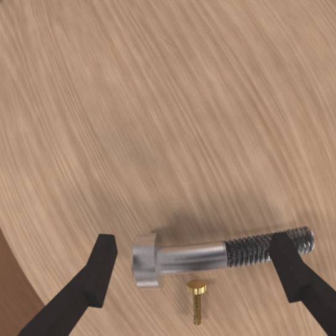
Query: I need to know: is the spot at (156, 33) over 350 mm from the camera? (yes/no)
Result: no
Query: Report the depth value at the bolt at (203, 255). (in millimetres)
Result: 131 mm
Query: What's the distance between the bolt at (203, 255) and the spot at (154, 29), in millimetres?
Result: 163 mm
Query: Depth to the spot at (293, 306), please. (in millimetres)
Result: 153 mm
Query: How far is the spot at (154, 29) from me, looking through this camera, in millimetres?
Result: 153 mm
